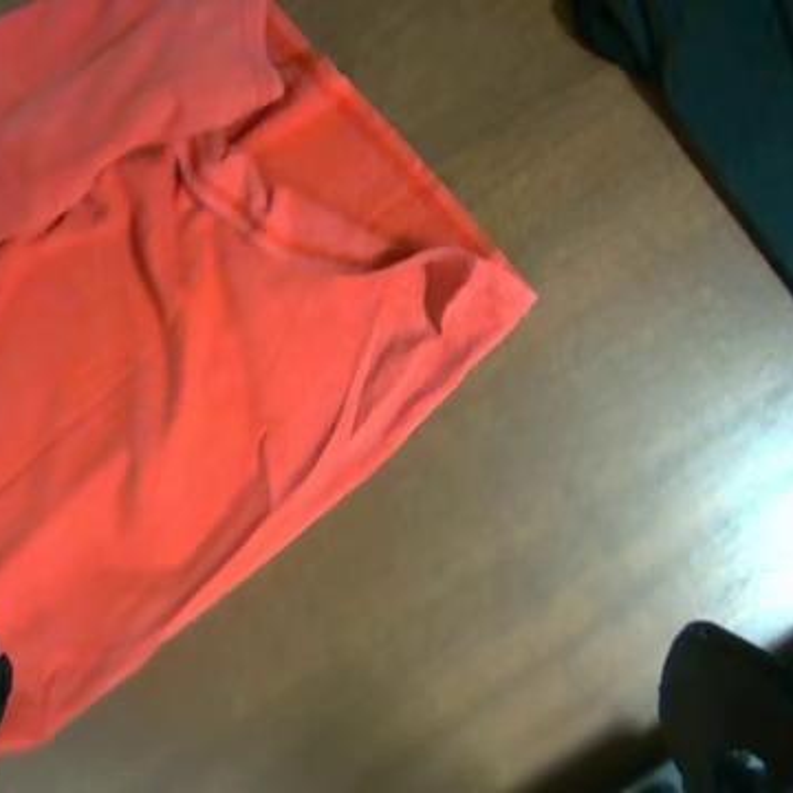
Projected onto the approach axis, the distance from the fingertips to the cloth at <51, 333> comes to 33.1 cm.
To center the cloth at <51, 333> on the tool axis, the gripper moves 16.9 cm to the left and 7.3 cm down.
